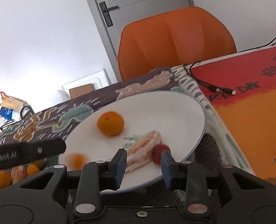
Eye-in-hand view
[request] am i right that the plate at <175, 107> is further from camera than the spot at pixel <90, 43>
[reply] no
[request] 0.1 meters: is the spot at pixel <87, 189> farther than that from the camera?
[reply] no
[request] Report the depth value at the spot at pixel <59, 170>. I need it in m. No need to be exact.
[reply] It's 0.08 meters away.
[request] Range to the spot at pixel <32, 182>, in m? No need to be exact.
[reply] Depth: 0.07 meters.
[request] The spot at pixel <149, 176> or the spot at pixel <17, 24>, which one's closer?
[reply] The spot at pixel <149, 176> is in front.
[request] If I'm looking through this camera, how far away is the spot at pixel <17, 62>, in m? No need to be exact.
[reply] 1.65 meters or so.
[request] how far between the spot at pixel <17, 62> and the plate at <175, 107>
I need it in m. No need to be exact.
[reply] roughly 1.96 meters
